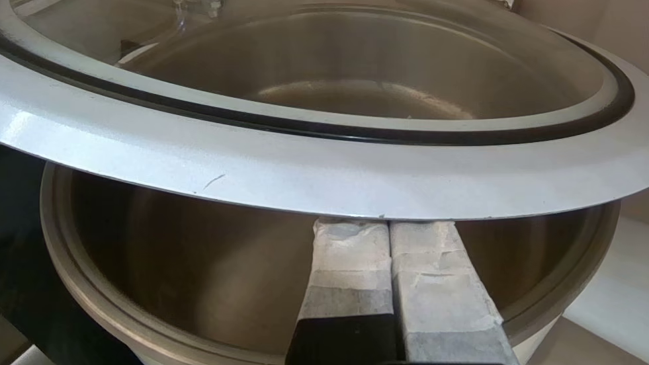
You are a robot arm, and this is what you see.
1. Let me know the depth of the surface at 627,275. Give it in metres. Return JSON.
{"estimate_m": 0.185}
2. How much distance separates the camera from the surface at 642,306? Give it in metres. Return JSON.
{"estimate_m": 0.181}
3. The surface at 50,318 — depth? Give it in metres. Return JSON.
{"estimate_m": 0.296}
